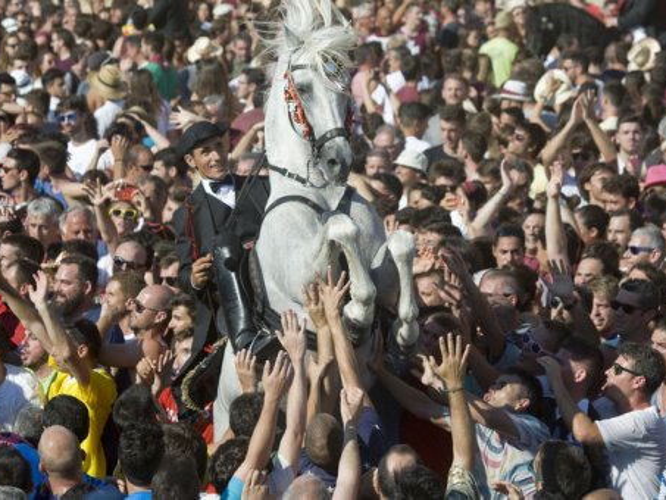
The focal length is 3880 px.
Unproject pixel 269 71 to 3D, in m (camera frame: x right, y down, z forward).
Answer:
(-0.29, -0.83, 17.95)

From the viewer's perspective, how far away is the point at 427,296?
20001mm

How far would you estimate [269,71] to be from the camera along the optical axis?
58.9 ft

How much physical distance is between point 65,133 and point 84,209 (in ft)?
25.2

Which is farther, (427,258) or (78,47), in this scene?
(78,47)

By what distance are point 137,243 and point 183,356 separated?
135 inches

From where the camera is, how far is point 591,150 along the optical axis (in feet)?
98.2

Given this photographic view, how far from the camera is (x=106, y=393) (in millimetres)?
18983

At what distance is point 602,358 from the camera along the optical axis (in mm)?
18487

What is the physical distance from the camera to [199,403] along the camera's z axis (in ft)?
61.4

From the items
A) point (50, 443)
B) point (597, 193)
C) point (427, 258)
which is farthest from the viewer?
point (597, 193)

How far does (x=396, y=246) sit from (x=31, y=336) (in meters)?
4.00

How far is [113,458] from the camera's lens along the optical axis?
1897 centimetres

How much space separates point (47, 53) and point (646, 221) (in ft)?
54.1

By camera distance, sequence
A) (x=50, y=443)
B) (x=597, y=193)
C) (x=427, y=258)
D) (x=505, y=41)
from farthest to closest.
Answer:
(x=505, y=41), (x=597, y=193), (x=427, y=258), (x=50, y=443)

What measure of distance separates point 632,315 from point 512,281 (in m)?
0.68

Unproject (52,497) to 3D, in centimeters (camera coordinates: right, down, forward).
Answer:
(-111, 98, 1531)

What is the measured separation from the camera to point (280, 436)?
17078mm

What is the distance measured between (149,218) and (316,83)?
9.44 m

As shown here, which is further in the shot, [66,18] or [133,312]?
[66,18]

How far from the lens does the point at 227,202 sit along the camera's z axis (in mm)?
19140

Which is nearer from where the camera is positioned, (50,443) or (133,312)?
(50,443)

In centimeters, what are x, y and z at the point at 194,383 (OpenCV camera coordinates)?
(-66, 63, 1848)
